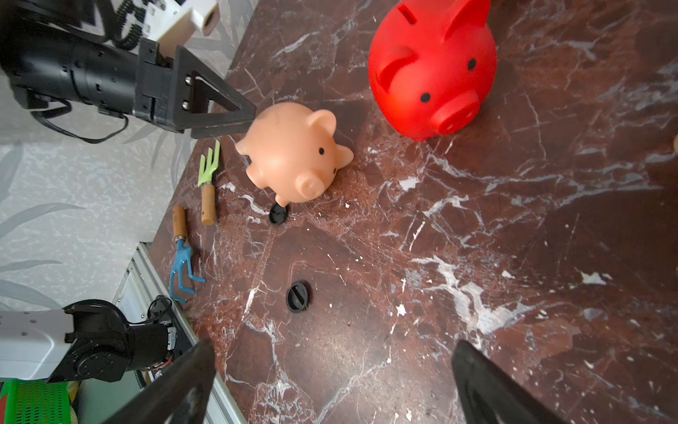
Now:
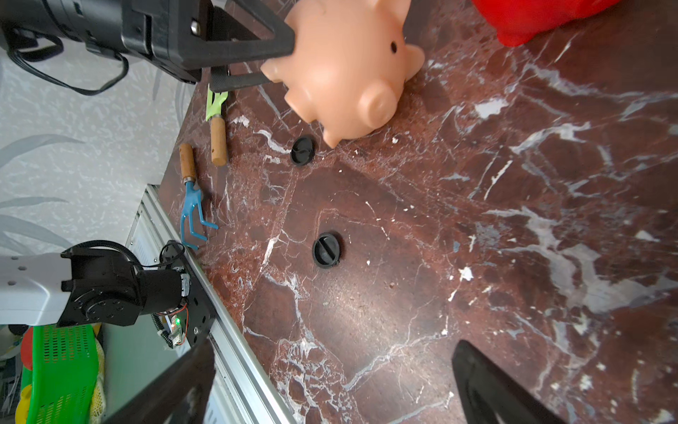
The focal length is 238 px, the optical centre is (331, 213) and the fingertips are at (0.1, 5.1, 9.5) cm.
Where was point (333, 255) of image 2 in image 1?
[303, 301]
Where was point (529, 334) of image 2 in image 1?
[446, 355]
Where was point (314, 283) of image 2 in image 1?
[288, 327]
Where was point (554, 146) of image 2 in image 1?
[449, 211]
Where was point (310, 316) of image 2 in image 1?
[284, 358]
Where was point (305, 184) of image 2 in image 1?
[280, 240]
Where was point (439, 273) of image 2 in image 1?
[382, 311]
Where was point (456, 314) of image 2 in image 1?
[396, 344]
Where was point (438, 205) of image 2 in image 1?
[379, 255]
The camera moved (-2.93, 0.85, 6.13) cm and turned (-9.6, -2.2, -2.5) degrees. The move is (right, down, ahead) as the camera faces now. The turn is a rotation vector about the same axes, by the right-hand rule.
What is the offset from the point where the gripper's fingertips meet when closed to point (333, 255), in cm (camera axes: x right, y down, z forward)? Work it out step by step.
Same point in image 1: (303, 301)
Lens distortion: small
Without the rotation = (303, 301) rotated by (9.6, 2.2, 2.5) degrees = (311, 257)
Parallax in x = 311 - 333 = -22 px
Pixels from centre = 311 - 331 = -20 px
Depth = (focal length * move right - pixels from centre * move ahead) / parallax = (238 * (-2.93) - (-20) * 6.13) / (-22) = (-697.34 - (-122.6)) / (-22) = -574.74 / (-22) = 26.1 cm
Right of the camera: about 0.2 cm
Down from the camera: about 4.3 cm
From the fingertips = (right, down, depth) - fingertips = (0.2, 4.3, 26.1) - (0.1, 5.1, 9.5) = (0.1, -0.8, 16.6) cm
If I closed now, would that point be between the fingertips? no
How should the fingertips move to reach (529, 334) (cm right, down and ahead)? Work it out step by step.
Same point in image 1: (446, 355)
Lens distortion: small
Without the rotation = (446, 355) rotated by (9.6, 2.2, 2.5) degrees = (442, 312)
Parallax in x = 442 - 529 = -87 px
Pixels from centre = 442 - 331 = 111 px
Depth = (focal length * move right - pixels from centre * move ahead) / parallax = (238 * (-2.93) - 111 * 6.13) / (-87) = (-697.34 - 680.43) / (-87) = -1377.77 / (-87) = 15.8 cm
Right of the camera: about 13.2 cm
Down from the camera: about 7.5 cm
From the fingertips = (right, down, depth) - fingertips = (13.2, 7.5, 15.8) - (0.1, 5.1, 9.5) = (13.1, 2.4, 6.3) cm
If I closed now, would that point be between the fingertips? no
